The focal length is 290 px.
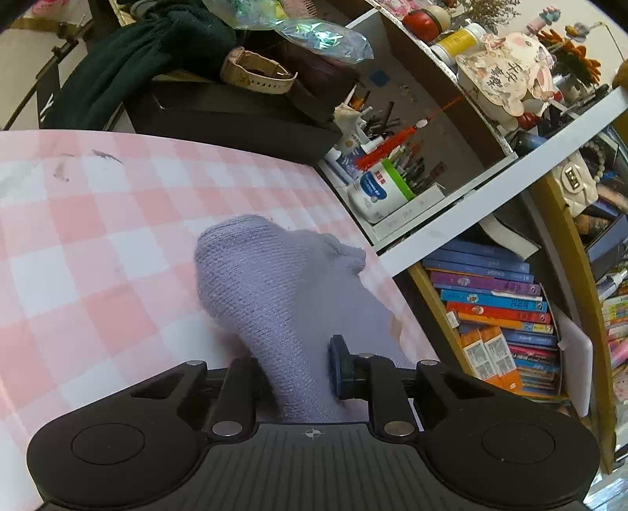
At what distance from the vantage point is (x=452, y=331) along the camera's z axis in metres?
0.48

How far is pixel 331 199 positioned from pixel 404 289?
8.51 inches

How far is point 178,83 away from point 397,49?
571 millimetres

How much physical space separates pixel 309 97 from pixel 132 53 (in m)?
0.24

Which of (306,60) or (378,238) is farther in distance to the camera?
(378,238)

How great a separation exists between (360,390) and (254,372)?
37 millimetres

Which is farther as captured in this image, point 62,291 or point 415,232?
point 415,232

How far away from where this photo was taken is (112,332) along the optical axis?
96mm

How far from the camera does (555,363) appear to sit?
459 millimetres

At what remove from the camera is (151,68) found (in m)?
0.18

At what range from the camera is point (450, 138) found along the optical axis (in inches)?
23.03

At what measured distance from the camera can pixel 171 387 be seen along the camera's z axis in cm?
7.9

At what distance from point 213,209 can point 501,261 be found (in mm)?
516

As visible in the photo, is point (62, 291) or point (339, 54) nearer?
point (62, 291)

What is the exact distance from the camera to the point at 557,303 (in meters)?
0.47

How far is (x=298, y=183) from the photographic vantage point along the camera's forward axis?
1.187 feet

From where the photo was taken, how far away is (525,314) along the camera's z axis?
0.48 meters

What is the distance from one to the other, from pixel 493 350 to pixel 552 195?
0.30 meters

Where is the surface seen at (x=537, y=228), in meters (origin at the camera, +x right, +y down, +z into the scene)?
(0.460, -0.090, 0.471)

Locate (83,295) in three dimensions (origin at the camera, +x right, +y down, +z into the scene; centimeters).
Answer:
(-9.3, 1.0, 9.1)

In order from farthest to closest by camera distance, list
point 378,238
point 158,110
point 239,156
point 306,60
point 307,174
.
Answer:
point 378,238, point 307,174, point 306,60, point 239,156, point 158,110

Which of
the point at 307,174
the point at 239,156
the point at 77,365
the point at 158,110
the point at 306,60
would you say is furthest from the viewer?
the point at 307,174

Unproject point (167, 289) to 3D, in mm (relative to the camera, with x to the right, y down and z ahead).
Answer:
(-71, 9, 130)
